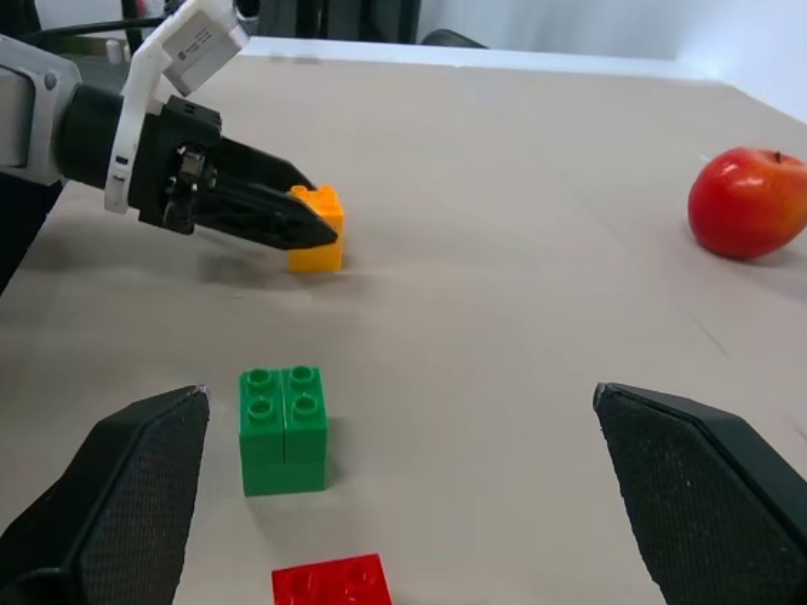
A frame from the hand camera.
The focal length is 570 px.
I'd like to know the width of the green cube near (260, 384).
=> 0.015 metres
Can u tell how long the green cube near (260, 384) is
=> 0.035 metres
